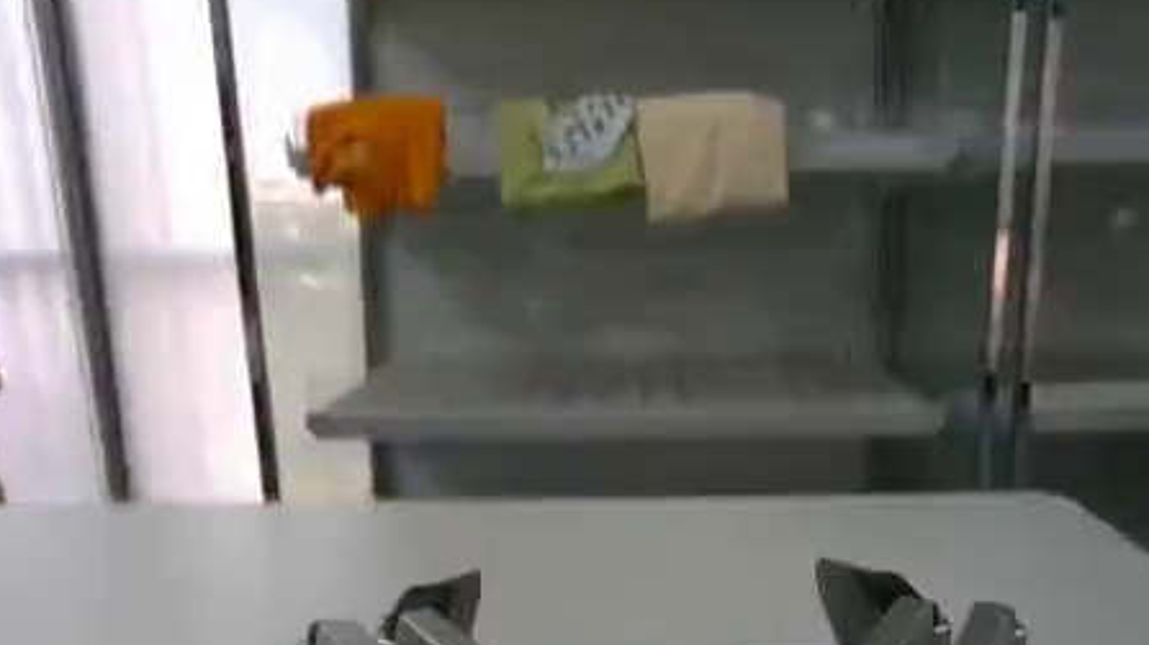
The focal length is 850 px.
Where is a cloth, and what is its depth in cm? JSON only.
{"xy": [713, 134], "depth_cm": 112.3}
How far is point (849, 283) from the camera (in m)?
1.523
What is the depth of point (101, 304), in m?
1.823
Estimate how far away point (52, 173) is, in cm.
176.9
